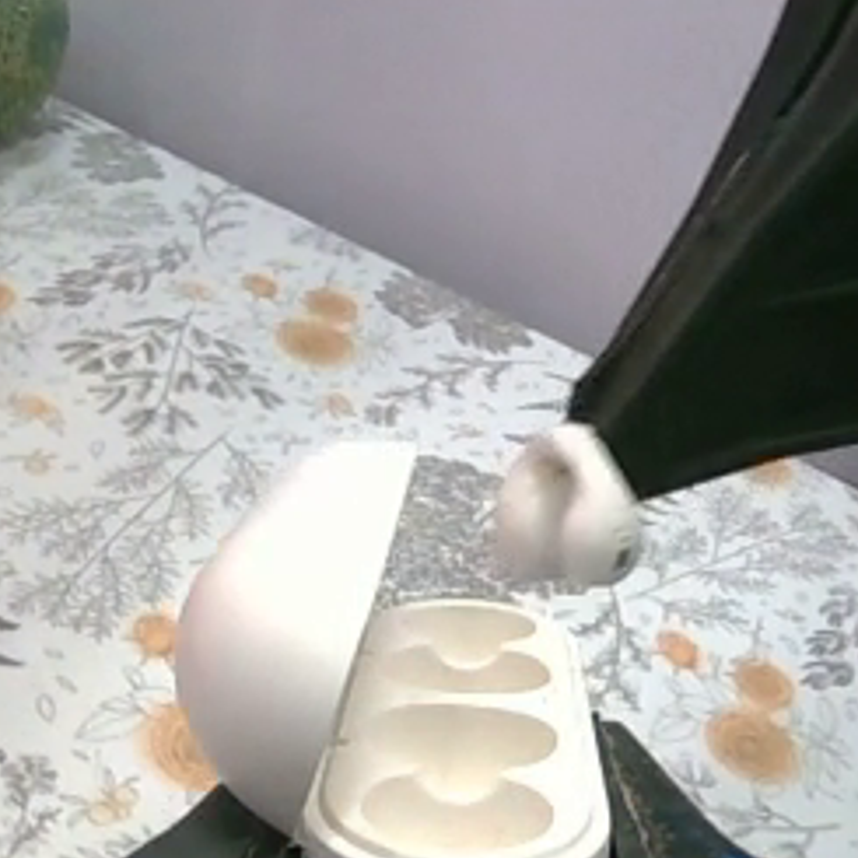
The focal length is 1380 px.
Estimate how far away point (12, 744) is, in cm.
46.0
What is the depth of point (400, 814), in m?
0.100
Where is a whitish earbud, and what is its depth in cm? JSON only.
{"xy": [572, 530], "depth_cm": 18.9}
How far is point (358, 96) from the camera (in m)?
0.793
